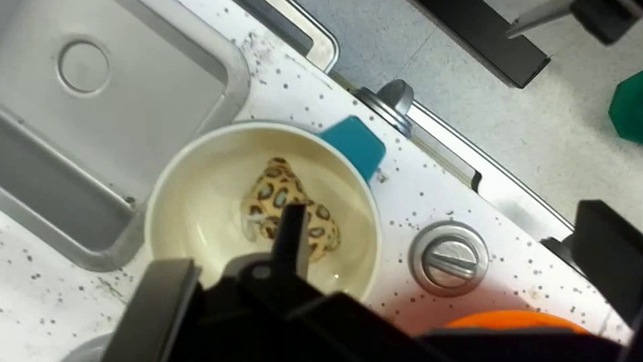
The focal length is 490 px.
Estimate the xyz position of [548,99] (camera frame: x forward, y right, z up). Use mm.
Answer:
(856, 410, 148)

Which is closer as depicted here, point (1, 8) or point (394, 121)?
point (394, 121)

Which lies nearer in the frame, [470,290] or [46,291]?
[470,290]

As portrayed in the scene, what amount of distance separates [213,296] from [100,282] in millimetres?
289

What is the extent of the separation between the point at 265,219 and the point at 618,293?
0.196 metres

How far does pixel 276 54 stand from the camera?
1.045 feet

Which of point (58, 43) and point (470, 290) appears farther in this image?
point (58, 43)

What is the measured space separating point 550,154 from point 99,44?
76.5 cm

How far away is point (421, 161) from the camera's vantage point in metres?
0.324

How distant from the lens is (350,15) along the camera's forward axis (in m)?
0.857

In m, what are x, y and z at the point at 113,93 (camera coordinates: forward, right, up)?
(0.403, -0.165, 0.070)

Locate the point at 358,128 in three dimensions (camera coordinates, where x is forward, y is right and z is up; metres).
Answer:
(0.310, 0.024, 0.033)

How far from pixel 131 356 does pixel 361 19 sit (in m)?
0.839

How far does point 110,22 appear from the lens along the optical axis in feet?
1.287

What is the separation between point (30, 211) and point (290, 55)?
0.210 metres

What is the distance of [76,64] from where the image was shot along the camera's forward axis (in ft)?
1.315

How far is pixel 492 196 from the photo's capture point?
44.0 cm

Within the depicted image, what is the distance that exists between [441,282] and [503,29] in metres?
0.624

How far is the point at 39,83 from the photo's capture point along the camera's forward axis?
40.7cm

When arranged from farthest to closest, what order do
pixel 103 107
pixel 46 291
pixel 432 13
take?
pixel 432 13 > pixel 103 107 > pixel 46 291

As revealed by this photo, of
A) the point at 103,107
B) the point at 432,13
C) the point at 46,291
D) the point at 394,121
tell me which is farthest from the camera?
the point at 432,13

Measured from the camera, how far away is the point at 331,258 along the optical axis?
0.985 feet

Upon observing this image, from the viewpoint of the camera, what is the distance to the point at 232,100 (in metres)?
0.324
